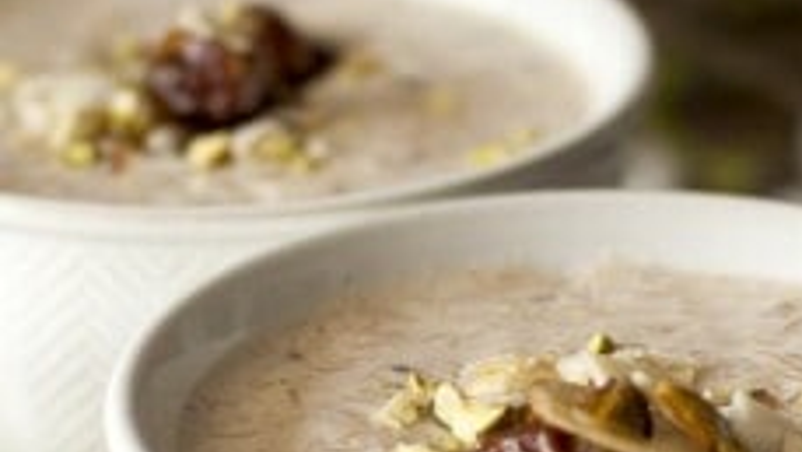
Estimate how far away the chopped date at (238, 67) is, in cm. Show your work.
Opposite edges: (163, 121), (328, 42)
True span ≈ 2.8 cm
Apparent span = √((328 - 163)² + (121 - 42)²) = 183 px
Focal length ≈ 3300 px
Depth = focal length · true span / apparent span = 3300 · 2.8 / 183 = 50.5 cm
